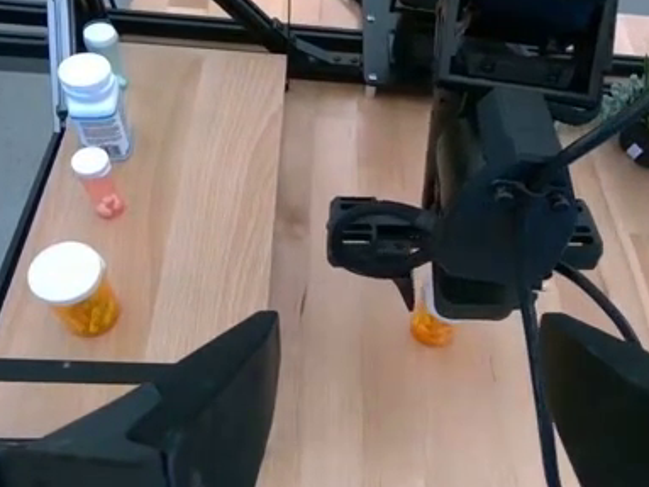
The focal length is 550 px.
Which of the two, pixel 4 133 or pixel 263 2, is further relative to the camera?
pixel 4 133

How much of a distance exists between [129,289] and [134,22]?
1.198 feet

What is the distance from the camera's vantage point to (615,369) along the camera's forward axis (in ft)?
0.254

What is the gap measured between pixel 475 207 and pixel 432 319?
0.754 feet

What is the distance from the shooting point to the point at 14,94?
1819 millimetres

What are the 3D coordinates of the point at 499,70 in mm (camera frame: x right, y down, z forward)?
(81, -80, 248)

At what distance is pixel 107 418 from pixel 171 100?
52.1cm

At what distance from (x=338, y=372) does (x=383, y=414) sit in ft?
0.166

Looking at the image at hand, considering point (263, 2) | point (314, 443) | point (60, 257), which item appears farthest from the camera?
point (263, 2)

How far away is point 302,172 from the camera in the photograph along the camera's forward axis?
568 millimetres

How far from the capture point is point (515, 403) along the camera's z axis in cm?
44.8

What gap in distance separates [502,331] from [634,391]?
1.415ft

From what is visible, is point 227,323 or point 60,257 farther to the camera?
point 227,323

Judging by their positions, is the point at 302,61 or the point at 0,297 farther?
the point at 302,61

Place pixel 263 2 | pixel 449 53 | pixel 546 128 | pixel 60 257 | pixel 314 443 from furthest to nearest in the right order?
pixel 263 2 > pixel 314 443 > pixel 60 257 > pixel 449 53 > pixel 546 128

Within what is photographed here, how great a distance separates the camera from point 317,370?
454 mm

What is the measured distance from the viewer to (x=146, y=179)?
1.615ft

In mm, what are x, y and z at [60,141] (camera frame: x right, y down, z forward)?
(-260, -100, 551)

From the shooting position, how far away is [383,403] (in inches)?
17.39

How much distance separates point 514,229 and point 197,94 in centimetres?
40.7

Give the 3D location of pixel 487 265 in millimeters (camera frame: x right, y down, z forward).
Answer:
(77, 10, 253)

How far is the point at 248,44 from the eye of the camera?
644 mm

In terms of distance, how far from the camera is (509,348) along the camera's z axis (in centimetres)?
47.4
